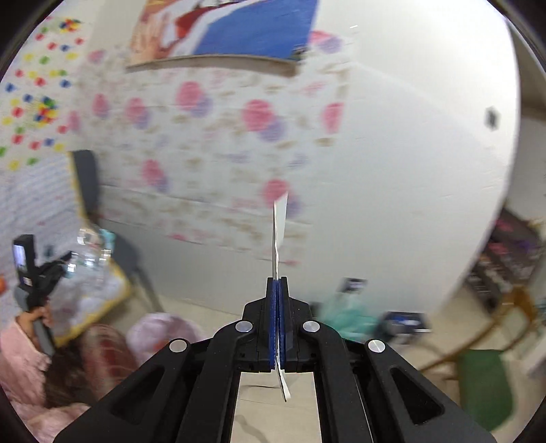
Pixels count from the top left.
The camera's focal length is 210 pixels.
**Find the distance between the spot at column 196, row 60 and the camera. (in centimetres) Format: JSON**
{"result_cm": 50.1}

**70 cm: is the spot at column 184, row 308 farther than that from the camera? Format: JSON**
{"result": true}

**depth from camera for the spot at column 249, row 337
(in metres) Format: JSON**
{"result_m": 0.077}

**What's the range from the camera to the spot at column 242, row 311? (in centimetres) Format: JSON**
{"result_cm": 103.7}

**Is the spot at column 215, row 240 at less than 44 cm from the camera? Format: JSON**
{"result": false}

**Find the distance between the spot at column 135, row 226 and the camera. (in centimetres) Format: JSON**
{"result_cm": 82.9}

